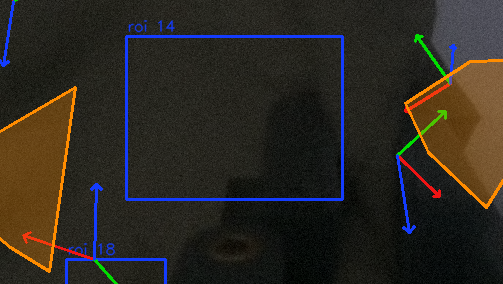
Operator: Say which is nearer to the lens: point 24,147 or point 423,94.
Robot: point 423,94
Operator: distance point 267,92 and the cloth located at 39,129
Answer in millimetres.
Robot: 78 millimetres
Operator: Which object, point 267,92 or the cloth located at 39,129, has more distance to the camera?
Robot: the cloth located at 39,129
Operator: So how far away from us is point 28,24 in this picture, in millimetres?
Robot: 169 millimetres
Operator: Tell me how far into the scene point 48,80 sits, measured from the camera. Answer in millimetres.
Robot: 172 millimetres
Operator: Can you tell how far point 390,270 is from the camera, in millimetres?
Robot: 82 millimetres
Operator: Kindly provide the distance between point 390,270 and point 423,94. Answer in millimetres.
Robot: 33 millimetres
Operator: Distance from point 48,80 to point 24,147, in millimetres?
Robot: 19 millimetres
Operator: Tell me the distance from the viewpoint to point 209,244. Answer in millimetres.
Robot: 73 millimetres
